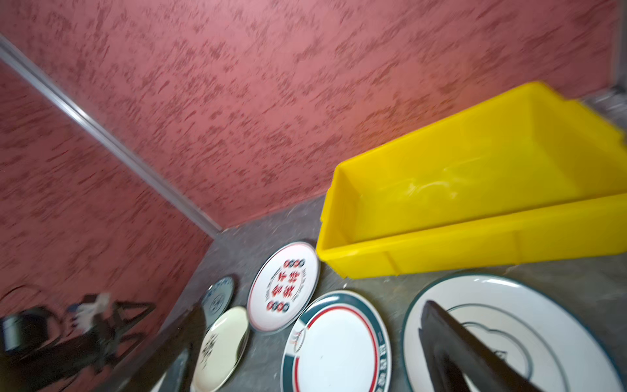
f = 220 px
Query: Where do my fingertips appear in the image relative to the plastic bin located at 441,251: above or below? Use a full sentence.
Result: The fingertips appear below the plastic bin located at 441,251 in the image.
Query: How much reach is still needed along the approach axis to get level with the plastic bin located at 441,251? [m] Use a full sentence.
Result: For the fingertips to be even with the plastic bin located at 441,251, the arm must advance 0.162 meters.
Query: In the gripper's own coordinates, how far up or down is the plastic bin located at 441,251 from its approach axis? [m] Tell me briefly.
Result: The gripper should go 0.109 meters down.
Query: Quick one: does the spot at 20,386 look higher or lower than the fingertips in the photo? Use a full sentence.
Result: In the photo, the spot at 20,386 appears lower than the fingertips.
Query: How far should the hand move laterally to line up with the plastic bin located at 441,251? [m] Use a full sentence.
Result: The left/right gap between the gripper fingers and the plastic bin located at 441,251 measures 0.177 meters right.
